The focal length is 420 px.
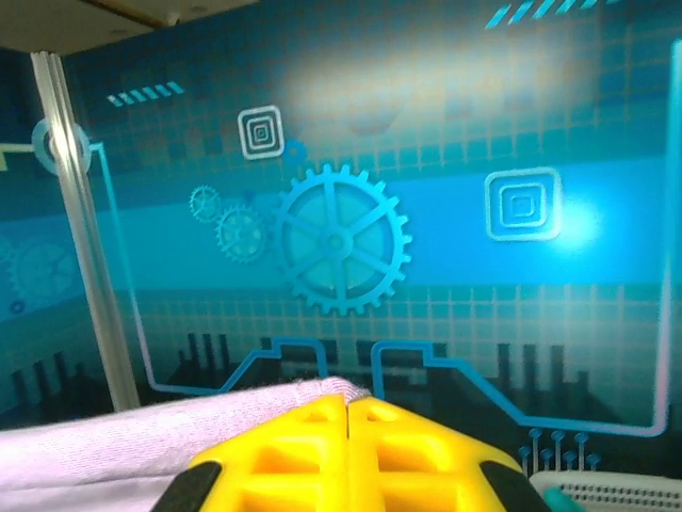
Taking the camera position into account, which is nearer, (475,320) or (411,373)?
(475,320)

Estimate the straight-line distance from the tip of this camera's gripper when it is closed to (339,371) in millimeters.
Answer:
779

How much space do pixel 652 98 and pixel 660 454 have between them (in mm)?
561

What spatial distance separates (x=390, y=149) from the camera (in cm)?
71.7

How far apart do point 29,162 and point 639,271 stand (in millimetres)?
1158

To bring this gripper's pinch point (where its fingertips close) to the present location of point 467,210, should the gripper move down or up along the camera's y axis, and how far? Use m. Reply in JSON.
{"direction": "up", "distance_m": 0.118}

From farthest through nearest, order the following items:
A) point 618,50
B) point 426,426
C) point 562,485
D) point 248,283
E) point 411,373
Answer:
point 248,283, point 411,373, point 562,485, point 618,50, point 426,426

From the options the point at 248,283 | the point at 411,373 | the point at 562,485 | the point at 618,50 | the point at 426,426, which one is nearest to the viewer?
the point at 426,426

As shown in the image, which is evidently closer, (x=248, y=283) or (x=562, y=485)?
(x=562, y=485)

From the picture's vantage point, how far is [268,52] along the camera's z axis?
74.8cm

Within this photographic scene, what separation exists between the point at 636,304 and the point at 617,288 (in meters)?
0.037

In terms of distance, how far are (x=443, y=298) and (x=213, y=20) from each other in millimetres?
662

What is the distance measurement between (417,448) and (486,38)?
0.701m

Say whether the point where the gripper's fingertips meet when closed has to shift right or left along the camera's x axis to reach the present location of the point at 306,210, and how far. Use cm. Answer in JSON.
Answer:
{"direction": "left", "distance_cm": 7.0}

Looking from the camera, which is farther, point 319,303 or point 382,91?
point 319,303

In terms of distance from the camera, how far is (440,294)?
744mm

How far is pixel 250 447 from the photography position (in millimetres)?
68

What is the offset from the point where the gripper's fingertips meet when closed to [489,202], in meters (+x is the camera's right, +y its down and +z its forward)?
(0.239, -0.130, 0.589)

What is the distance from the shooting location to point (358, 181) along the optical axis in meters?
0.749

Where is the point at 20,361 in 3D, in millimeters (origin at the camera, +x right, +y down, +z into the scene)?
(-654, 205, 838)

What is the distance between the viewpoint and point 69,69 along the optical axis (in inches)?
35.33

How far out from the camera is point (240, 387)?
94.2 cm

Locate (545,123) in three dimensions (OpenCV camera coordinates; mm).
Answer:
(308, -208, 630)

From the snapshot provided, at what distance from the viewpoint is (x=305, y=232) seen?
807mm

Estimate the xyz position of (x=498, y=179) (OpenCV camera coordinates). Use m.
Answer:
(0.251, -0.130, 0.670)

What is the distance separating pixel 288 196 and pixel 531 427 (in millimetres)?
613

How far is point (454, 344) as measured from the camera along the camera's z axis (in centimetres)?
75.5
